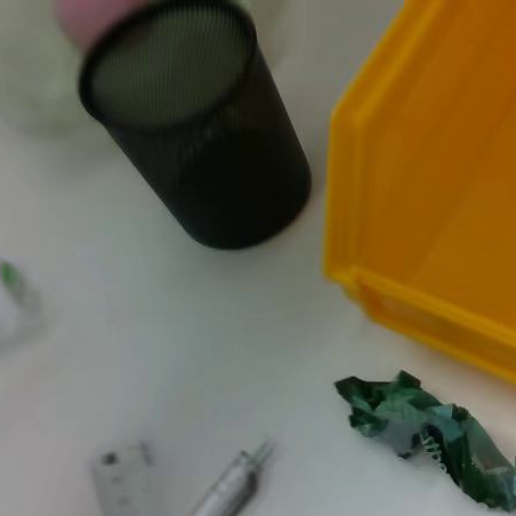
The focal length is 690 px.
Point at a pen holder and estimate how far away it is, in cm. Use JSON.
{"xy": [194, 148], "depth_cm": 30.4}
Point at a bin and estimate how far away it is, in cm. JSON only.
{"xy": [504, 204], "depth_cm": 35.3}
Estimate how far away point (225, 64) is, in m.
0.316
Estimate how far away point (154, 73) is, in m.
0.328
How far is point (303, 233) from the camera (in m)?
0.373
